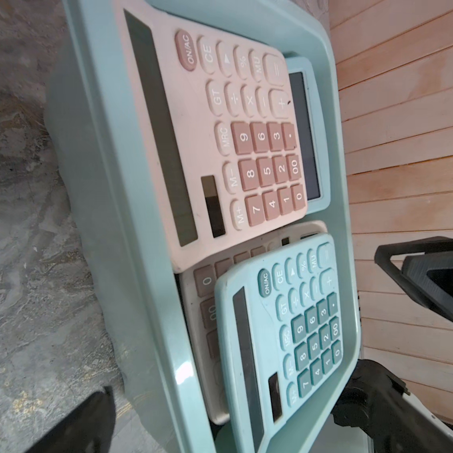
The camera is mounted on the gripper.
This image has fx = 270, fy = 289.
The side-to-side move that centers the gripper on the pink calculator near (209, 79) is 2 cm left.
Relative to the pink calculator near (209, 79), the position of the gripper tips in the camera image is lower.
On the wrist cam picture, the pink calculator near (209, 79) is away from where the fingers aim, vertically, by 10 cm up.
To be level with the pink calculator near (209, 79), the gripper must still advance 11 cm.
